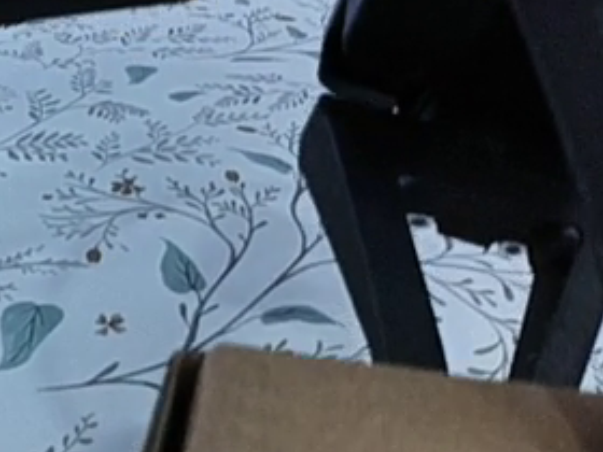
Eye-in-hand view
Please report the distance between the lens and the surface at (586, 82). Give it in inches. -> 2.5 in
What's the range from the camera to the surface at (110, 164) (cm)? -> 31.0 cm
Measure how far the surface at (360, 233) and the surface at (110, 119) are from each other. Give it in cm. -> 25.6 cm
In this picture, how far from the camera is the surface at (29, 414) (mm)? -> 185 mm
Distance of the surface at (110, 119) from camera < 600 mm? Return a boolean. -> true
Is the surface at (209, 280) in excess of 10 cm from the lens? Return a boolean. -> true
